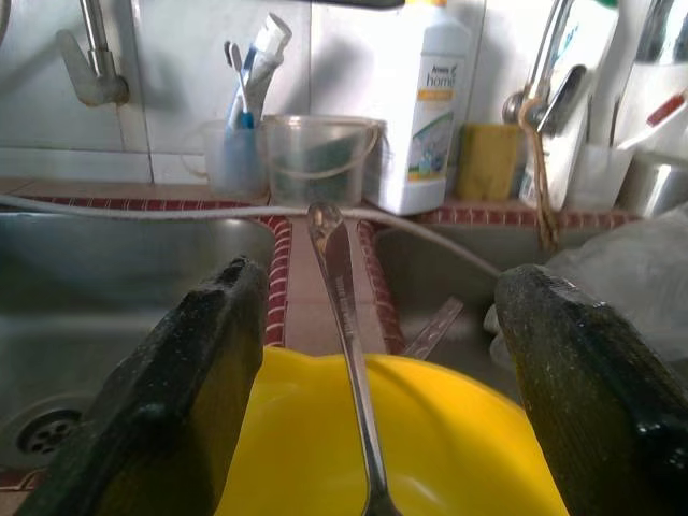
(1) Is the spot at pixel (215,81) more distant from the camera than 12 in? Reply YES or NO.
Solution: YES.
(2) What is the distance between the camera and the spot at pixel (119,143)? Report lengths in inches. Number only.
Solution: 19.6
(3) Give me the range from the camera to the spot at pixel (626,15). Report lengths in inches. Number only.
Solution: 18.6
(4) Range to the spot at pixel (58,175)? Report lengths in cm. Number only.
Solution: 50.6
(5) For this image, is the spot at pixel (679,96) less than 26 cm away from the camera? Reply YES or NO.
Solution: NO.
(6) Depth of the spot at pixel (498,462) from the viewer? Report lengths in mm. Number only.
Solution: 129
